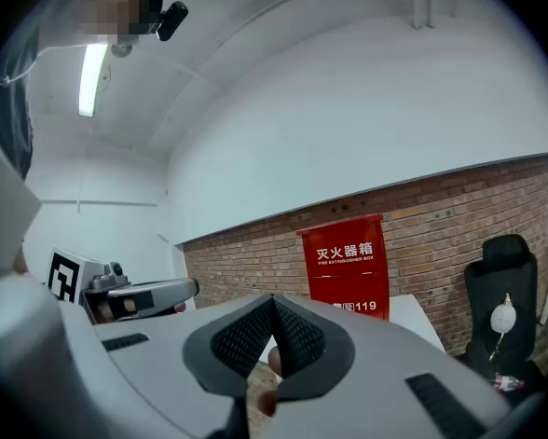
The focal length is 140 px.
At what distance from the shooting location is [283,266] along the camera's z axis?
1112 mm

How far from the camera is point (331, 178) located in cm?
78.4

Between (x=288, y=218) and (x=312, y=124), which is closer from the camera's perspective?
(x=312, y=124)

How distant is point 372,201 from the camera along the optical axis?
76.2 cm

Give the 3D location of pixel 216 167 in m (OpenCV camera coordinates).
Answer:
(-0.607, -0.552, 1.385)

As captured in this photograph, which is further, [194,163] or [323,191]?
[194,163]

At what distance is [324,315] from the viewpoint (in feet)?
0.227

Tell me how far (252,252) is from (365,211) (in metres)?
0.998

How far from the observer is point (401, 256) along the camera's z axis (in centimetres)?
66.0

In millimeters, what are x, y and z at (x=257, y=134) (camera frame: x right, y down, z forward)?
(-141, -721, 1089)

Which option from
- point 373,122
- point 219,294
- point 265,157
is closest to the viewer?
point 373,122

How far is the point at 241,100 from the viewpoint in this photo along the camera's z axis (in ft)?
3.987

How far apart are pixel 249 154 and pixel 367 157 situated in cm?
89.8

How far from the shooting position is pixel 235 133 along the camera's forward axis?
48.85 inches

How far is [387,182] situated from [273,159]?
2.496 ft

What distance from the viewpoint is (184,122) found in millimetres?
1734

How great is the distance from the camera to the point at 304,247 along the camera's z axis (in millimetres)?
619

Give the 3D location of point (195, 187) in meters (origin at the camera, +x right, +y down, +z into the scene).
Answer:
(-0.989, -0.397, 1.621)

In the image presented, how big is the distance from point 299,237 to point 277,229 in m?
0.203

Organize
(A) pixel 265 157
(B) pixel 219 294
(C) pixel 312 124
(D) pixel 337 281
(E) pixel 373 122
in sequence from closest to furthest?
(D) pixel 337 281 < (E) pixel 373 122 < (C) pixel 312 124 < (A) pixel 265 157 < (B) pixel 219 294

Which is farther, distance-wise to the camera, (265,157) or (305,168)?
(265,157)

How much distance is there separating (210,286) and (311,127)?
6.906ft

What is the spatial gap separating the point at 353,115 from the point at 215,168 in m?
1.325
